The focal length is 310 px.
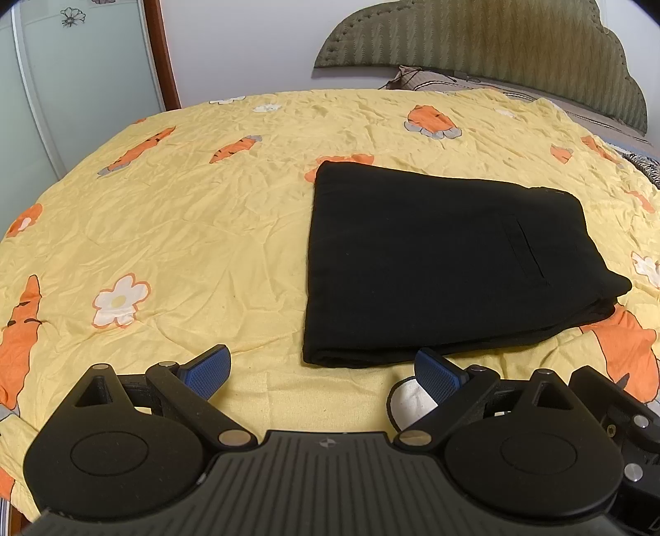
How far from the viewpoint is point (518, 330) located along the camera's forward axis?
0.585 ft

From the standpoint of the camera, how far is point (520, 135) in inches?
18.51

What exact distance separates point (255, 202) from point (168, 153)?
10.91 inches

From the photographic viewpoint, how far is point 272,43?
110.5cm

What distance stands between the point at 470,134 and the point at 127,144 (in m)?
0.703

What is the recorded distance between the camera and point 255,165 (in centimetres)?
38.8

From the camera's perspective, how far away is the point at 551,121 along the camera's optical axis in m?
0.589

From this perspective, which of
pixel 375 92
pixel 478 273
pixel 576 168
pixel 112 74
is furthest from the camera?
pixel 112 74

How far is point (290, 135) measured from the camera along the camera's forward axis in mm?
457

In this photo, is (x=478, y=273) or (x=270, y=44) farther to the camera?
(x=270, y=44)

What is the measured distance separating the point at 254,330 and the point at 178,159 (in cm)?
37.0

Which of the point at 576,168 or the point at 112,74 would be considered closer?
the point at 576,168

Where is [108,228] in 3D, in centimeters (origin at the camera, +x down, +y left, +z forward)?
(-6.3, 27.5, 31.6)

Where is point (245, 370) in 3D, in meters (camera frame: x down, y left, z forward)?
(0.059, 0.052, 0.188)

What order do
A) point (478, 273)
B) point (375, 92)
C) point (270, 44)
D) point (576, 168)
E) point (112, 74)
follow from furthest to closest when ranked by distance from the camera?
point (270, 44)
point (112, 74)
point (375, 92)
point (576, 168)
point (478, 273)

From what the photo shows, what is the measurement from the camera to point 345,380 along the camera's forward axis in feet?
0.592

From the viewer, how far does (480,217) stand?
0.270m

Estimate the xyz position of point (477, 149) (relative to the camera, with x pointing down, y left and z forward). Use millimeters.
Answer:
(-198, -232, 405)

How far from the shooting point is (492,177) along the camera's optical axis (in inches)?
13.63

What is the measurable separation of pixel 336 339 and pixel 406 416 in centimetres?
6.3

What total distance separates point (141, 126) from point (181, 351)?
2.401ft

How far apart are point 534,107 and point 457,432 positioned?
3.371ft

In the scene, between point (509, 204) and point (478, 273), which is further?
point (509, 204)
